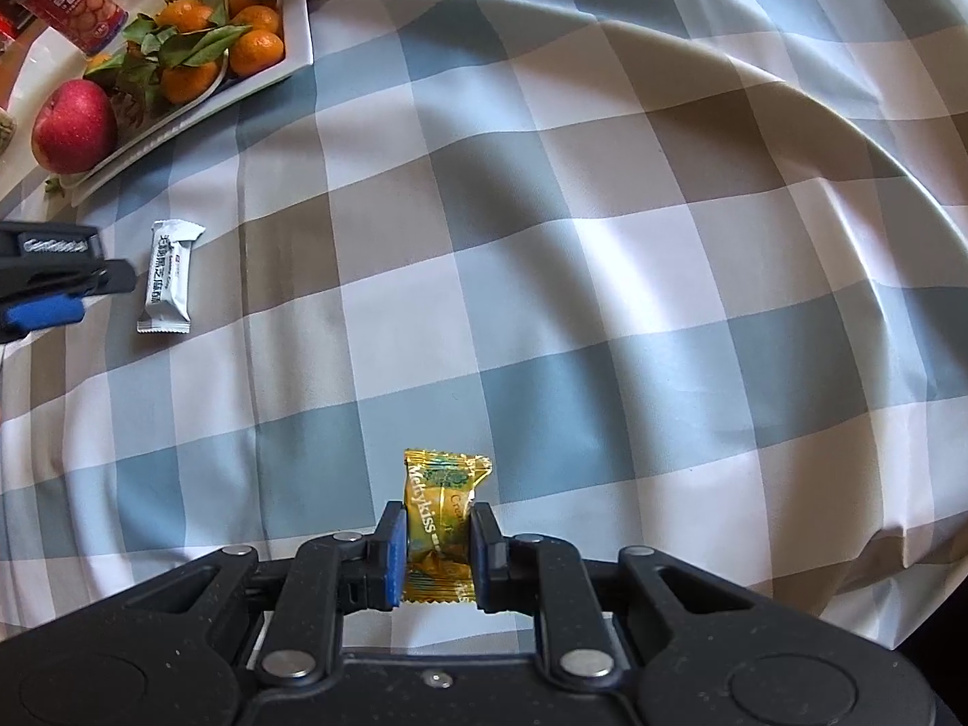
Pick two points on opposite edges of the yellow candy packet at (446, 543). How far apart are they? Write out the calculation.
Physical size ≈ 4.5 cm
Opposite edges: (446, 602), (448, 452)
Size in the image = sqrt((448 - 446)^2 + (602 - 452)^2) = 150 px
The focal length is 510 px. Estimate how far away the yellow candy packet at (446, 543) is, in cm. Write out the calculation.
Depth = focal length * physical size / size in the image = 510 * 4.5 / 150 = 15.3 cm
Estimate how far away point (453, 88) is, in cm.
26.8
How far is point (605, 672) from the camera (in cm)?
5.3
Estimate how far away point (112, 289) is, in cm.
21.9
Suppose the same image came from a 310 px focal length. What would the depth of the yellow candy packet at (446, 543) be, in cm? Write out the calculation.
Depth = focal length * physical size / size in the image = 310 * 4.5 / 150 = 9.3 cm
